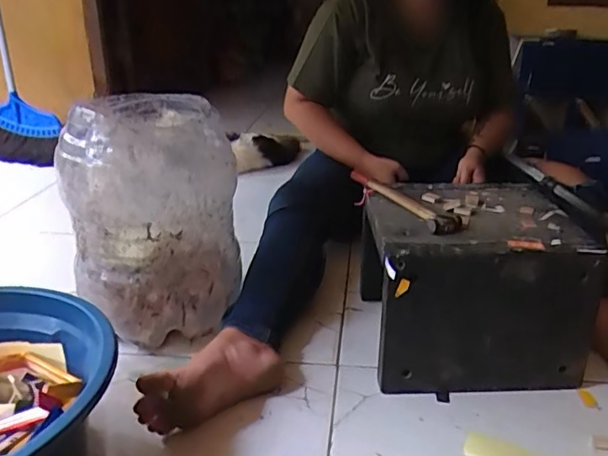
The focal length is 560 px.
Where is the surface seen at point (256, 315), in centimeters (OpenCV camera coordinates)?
(-7.3, 13.6, 88.5)

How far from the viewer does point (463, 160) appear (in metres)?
1.049

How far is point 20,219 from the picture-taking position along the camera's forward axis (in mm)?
1884

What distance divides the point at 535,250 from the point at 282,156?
0.995 metres

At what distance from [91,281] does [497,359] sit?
56.9 cm

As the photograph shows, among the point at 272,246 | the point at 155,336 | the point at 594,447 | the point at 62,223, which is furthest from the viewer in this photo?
the point at 62,223

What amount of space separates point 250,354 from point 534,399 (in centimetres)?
37.7

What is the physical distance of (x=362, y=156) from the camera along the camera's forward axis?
110.6 cm

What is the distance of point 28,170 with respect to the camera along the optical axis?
1.902 m

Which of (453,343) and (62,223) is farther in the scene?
(62,223)

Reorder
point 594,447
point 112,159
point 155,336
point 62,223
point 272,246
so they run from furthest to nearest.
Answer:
point 62,223
point 272,246
point 155,336
point 112,159
point 594,447

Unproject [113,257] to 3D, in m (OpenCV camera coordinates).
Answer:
(-0.255, 0.039, 0.771)

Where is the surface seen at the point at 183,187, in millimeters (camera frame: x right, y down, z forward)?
(-158, -54, 751)

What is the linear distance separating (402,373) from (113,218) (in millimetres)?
425

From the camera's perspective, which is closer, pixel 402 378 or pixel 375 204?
pixel 402 378

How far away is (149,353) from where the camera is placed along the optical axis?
32.49 inches

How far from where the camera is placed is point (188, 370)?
0.678 meters

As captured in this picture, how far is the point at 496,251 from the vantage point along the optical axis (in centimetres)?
68.5

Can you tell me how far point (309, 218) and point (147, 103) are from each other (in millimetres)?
346

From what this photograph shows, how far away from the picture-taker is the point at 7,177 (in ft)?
6.345

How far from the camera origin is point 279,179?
4.924ft

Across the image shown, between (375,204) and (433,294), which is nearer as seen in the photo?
(433,294)

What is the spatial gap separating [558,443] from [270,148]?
117.1cm
